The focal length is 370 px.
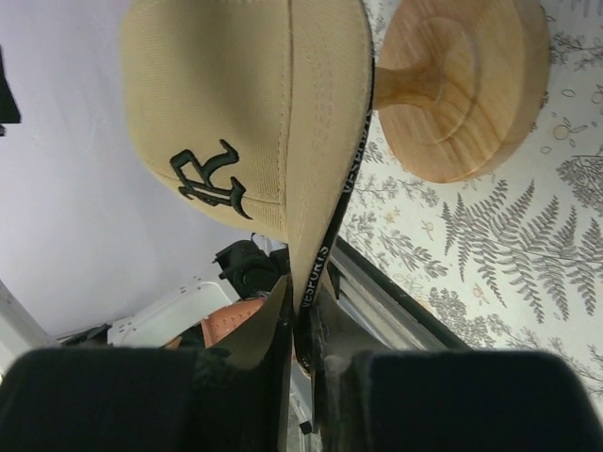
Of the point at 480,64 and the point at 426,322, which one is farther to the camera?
the point at 426,322

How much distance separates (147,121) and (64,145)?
0.643 metres

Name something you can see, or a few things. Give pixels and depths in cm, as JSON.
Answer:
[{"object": "tan hat", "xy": [245, 113], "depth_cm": 16.5}, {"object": "wooden stand", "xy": [462, 85], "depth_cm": 24.8}]

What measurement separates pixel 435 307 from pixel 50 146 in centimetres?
72.1

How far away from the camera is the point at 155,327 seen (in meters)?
0.537

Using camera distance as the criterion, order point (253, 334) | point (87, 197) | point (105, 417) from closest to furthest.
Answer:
point (105, 417), point (253, 334), point (87, 197)

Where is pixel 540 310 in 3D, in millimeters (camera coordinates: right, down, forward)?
(168, 57, 260)

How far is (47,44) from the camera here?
619mm

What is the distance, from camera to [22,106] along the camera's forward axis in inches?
25.21

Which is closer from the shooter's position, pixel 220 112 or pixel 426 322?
pixel 220 112

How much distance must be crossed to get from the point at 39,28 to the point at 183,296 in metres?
0.509

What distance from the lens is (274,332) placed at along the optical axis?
84 millimetres

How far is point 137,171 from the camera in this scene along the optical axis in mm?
761

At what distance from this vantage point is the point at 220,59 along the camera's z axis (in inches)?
6.49

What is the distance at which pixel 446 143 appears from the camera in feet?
0.902

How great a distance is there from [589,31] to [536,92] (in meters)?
0.036

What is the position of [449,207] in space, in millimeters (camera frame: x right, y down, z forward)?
(126, -20, 321)

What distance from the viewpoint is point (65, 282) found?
2.604 feet
